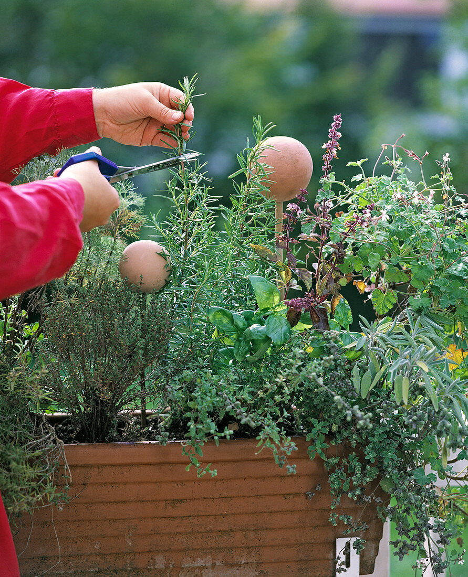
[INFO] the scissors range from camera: 109.2 cm
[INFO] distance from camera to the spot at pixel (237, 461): 105.5 cm
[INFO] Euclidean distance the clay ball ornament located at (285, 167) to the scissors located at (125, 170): 25.1 cm
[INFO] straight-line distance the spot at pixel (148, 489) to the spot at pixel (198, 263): 33.5 cm
